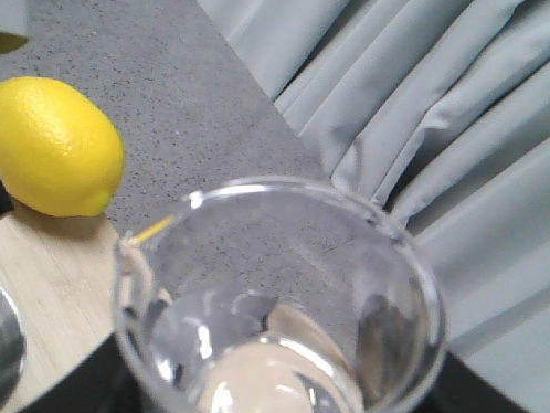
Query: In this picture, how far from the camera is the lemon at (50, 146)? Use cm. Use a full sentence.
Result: The lemon at (50, 146) lies at roughly 27.0 cm from the camera.
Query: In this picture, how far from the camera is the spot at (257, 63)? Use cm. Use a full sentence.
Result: The spot at (257, 63) lies at roughly 66.6 cm from the camera.
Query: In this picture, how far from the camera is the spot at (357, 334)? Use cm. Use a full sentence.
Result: The spot at (357, 334) lies at roughly 10.4 cm from the camera.
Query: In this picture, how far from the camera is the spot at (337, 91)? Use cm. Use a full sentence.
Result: The spot at (337, 91) lies at roughly 59.4 cm from the camera.
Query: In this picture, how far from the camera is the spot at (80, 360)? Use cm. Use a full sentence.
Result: The spot at (80, 360) lies at roughly 27.1 cm from the camera.
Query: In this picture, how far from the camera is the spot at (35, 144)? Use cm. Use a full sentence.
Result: The spot at (35, 144) lies at roughly 26.9 cm from the camera.
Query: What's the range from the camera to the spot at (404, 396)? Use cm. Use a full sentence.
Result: The spot at (404, 396) appears at a camera distance of 7.5 cm.
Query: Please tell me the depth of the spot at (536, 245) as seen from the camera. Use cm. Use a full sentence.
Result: The distance from the camera to the spot at (536, 245) is 53.4 cm.
